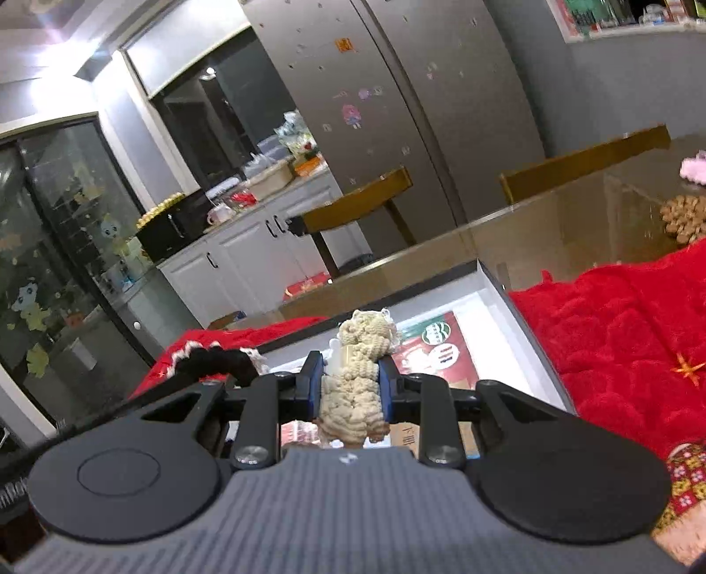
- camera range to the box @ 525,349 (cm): 23.8
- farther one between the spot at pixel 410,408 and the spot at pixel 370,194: spot at pixel 370,194
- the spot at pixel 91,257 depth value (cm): 157.9
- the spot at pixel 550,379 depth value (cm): 19.0
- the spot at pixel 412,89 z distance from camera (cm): 114.1
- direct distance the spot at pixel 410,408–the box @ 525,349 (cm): 19.7
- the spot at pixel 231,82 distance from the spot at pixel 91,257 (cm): 146.6
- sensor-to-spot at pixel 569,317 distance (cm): 25.0
